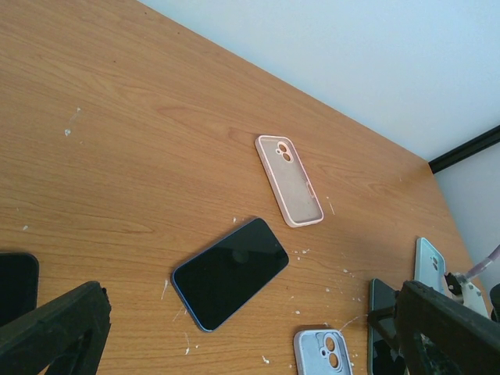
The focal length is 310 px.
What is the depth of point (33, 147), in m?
0.284
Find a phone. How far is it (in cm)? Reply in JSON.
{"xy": [217, 281], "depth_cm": 32.0}
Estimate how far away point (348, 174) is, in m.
0.593
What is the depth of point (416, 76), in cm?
63.5
